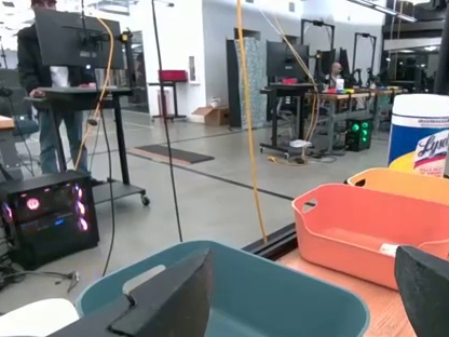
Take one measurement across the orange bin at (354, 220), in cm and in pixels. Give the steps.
Actual span ≈ 19.0 cm
Edge pixels: (295, 222), (448, 252)
Span in the image = sqrt((448 - 295)^2 + (252 - 222)^2) = 156 px
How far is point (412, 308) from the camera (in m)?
0.095
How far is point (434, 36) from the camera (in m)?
4.632
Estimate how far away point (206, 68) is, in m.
4.934
